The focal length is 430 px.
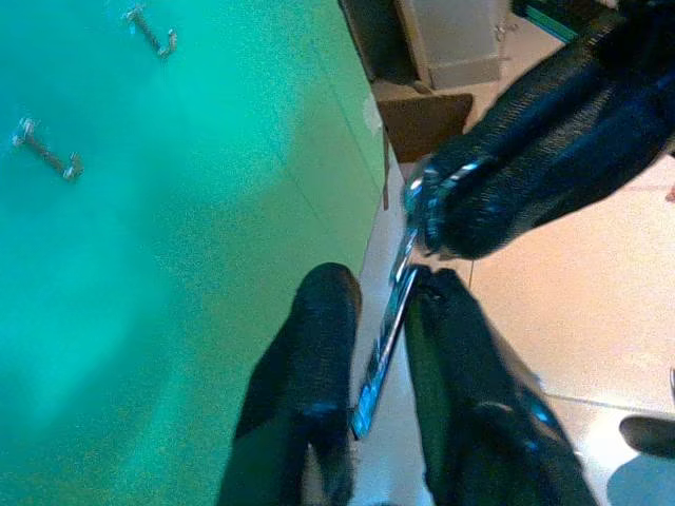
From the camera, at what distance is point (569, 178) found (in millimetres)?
94

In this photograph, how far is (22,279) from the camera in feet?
0.584

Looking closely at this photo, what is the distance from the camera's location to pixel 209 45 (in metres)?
0.274

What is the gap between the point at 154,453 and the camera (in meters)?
0.238

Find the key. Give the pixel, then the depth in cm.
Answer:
[383,352], 9.4 cm

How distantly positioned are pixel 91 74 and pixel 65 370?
0.460 ft

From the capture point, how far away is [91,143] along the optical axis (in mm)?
205

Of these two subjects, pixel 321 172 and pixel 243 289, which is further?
pixel 321 172

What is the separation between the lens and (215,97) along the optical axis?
28.0 centimetres

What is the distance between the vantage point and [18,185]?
0.579 ft

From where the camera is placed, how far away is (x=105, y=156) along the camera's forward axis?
8.35 inches

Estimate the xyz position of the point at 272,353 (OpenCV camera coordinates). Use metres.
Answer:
(-0.012, 0.017, 0.074)

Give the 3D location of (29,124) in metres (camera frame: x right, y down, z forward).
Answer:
(-0.131, -0.056, 0.180)

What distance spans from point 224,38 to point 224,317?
0.189 meters

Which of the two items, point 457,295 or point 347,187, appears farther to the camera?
point 347,187

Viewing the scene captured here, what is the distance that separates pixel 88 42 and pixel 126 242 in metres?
0.098

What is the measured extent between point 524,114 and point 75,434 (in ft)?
0.739
